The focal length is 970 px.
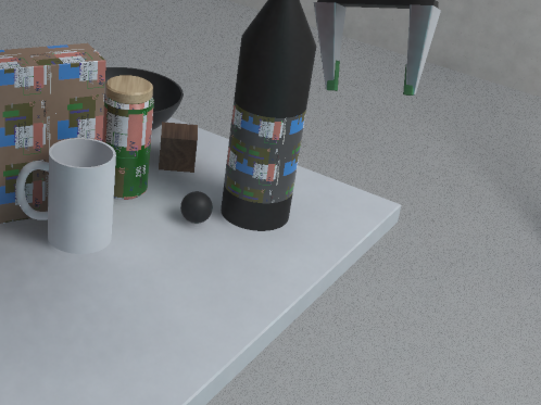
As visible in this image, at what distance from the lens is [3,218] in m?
1.15

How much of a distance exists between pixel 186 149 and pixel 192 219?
0.485ft

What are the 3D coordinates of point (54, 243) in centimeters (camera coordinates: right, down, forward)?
(-24.9, 4.8, 111.8)

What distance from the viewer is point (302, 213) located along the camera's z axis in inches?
49.75

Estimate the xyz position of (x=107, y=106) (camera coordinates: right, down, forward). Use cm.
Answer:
(-19.8, -11.6, 117.6)

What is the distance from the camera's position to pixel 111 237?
115.0cm

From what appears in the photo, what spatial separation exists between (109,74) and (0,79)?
1.336 feet

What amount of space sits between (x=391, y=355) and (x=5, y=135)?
1319 mm

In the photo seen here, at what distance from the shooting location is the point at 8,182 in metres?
1.13

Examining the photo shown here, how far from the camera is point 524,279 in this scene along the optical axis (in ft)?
8.41

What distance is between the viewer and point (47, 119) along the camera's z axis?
111.3 centimetres

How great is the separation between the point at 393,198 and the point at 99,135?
1.80m

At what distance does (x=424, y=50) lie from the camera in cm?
73.4

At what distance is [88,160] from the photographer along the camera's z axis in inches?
44.67

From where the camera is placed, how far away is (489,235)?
2.75 meters

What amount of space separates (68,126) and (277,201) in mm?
267

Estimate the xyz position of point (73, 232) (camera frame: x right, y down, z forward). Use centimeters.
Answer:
(-22.4, 3.4, 110.0)
